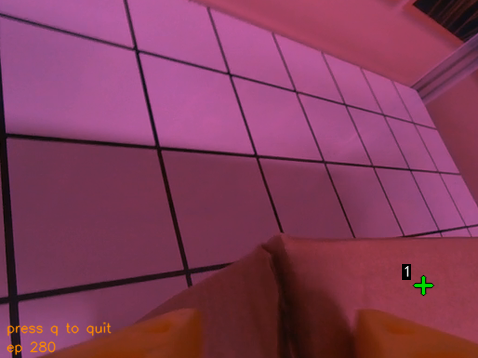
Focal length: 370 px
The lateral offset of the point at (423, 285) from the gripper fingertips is 49 mm to the right.
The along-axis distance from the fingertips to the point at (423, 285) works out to 27 mm.
